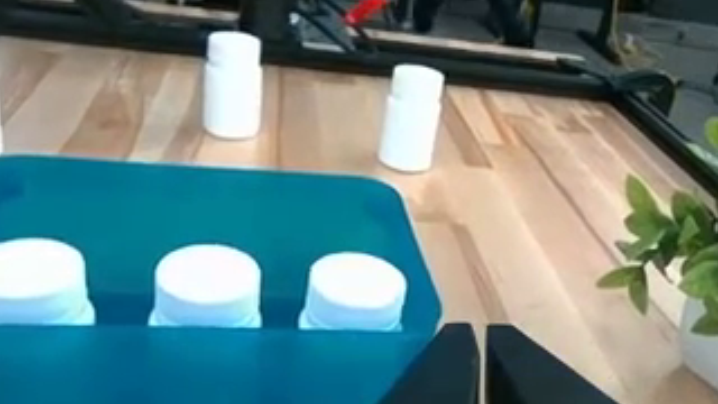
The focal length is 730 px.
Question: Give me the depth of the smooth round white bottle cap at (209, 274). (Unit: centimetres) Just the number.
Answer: 25.4

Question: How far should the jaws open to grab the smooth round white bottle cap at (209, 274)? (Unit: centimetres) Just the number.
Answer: 3.5

